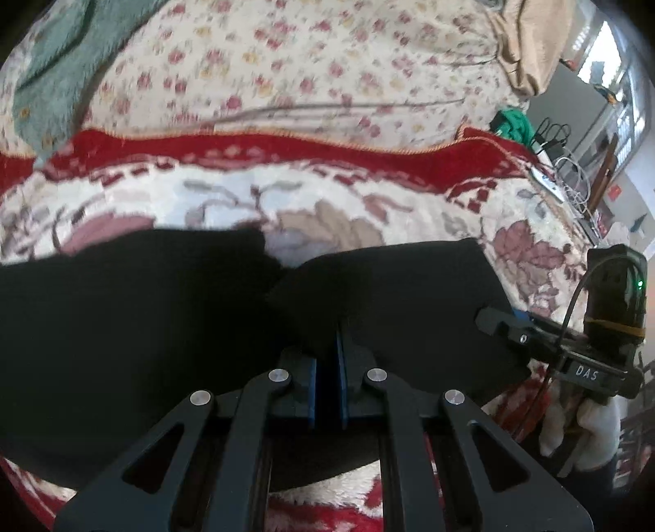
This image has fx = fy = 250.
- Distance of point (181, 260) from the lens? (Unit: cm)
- 11.9 cm
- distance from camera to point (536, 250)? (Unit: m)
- 0.295 m
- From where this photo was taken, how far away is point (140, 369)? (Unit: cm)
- 8.4 cm
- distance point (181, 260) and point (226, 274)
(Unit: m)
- 0.027 m
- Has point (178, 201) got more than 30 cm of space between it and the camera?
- no
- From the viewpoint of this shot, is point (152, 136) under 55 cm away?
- yes
